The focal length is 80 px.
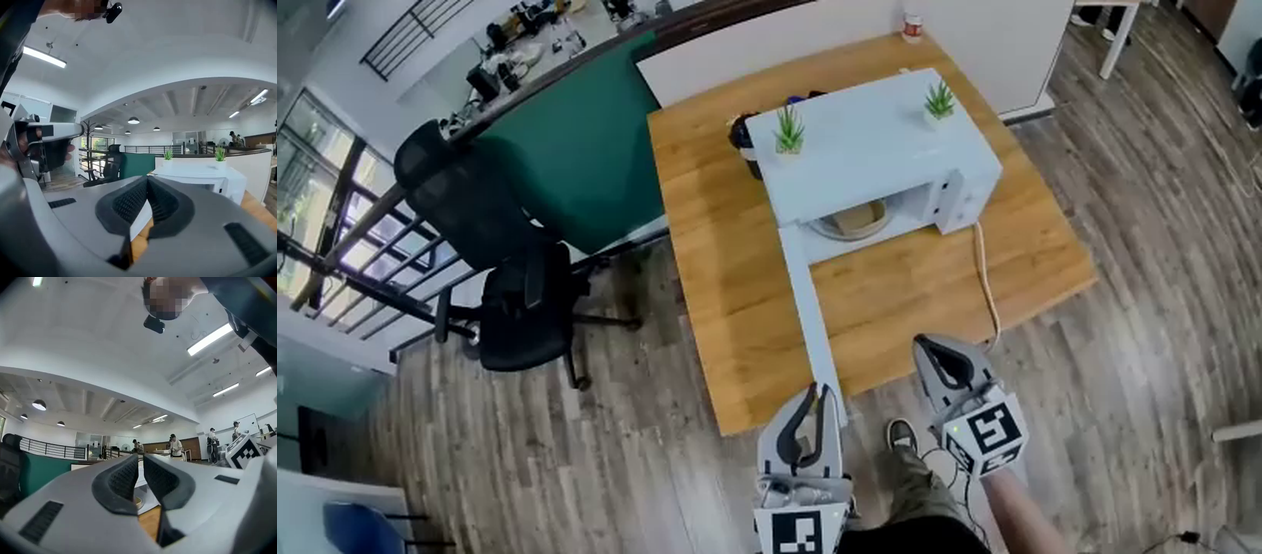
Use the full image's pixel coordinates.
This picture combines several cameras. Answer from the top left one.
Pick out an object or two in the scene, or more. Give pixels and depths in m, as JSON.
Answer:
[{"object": "microwave", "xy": [201, 176], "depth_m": 0.285}]

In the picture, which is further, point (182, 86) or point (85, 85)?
point (85, 85)

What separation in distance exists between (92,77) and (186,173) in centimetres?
345.1

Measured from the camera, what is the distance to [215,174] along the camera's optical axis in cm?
26.2

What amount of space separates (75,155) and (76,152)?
12.3cm

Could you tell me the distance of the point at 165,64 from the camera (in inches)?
43.38

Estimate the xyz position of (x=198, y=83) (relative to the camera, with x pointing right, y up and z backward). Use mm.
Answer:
(904, 853, -922)

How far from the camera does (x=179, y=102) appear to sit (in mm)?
3768

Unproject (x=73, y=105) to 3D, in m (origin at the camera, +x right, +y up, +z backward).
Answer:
(-2.237, 1.091, -2.345)

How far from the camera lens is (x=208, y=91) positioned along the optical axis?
236.4 cm

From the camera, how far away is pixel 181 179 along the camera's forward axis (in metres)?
0.315

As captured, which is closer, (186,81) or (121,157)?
(186,81)

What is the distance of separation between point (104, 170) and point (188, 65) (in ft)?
7.869

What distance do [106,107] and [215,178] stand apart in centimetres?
227.0

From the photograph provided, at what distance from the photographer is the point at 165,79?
1.091 m

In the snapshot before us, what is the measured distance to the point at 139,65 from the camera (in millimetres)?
1401

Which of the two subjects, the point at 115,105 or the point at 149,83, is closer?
the point at 149,83

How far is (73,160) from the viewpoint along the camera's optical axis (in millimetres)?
2494
